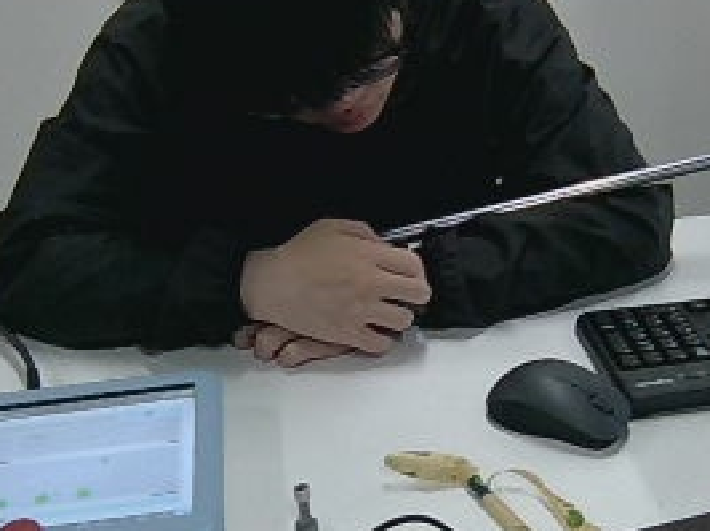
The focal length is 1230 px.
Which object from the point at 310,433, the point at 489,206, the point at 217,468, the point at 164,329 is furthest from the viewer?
the point at 489,206

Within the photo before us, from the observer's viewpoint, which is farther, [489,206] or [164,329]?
[489,206]

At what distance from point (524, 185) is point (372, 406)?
287 mm

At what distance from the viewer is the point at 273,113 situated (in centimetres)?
101.5

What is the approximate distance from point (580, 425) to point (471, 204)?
1.131 ft

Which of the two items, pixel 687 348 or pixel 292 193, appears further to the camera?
pixel 292 193

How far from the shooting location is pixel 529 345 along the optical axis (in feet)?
3.32

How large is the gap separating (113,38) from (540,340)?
46.5 centimetres

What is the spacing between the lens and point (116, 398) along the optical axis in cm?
92.4

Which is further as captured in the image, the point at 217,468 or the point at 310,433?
the point at 310,433

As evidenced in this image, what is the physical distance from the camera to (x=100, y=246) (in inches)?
40.71

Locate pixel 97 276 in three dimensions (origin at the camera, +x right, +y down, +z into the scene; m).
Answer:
(-0.211, 0.009, 1.016)

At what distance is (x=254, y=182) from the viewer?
1.13 metres

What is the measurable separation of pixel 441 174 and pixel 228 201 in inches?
7.95

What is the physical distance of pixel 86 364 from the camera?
102.6 centimetres

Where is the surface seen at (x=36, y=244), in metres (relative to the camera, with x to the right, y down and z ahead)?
(-0.271, -0.017, 1.055)

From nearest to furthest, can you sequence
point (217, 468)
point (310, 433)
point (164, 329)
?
point (217, 468) < point (310, 433) < point (164, 329)

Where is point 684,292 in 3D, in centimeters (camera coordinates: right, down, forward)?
(28.6, 2.4, 107.2)

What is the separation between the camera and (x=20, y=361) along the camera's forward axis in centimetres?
104.2

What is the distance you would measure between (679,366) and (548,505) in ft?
0.61

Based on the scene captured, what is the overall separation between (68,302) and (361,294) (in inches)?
9.72

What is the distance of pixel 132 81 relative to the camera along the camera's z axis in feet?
3.62

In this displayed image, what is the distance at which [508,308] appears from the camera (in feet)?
3.40
